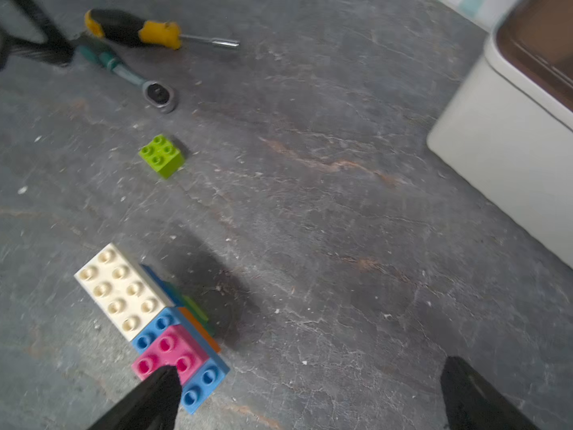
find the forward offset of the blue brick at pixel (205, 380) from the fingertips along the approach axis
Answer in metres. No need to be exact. ~0.06 metres
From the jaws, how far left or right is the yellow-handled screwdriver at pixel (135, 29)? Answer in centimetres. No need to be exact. left: 21 centimetres
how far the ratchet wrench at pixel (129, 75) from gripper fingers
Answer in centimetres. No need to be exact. ~39 centimetres
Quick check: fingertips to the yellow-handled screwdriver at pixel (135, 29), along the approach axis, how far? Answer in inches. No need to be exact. ~13 inches
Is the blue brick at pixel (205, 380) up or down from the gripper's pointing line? down
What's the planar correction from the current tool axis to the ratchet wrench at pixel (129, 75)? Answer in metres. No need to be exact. left: 0.22 metres, up: 0.10 metres
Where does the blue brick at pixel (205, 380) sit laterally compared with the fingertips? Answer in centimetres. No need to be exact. left: 7 centimetres
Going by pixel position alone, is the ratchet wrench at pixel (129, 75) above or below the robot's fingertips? above
